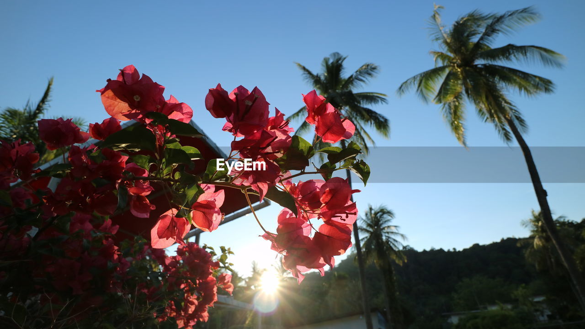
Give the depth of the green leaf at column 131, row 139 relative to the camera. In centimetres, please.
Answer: ~33.1 centimetres
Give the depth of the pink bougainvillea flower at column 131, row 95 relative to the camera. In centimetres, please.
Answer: ~35.1 centimetres
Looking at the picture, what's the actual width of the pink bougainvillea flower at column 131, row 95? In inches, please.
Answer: ~2.3 inches
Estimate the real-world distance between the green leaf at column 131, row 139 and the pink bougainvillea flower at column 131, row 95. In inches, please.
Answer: ~1.9 inches
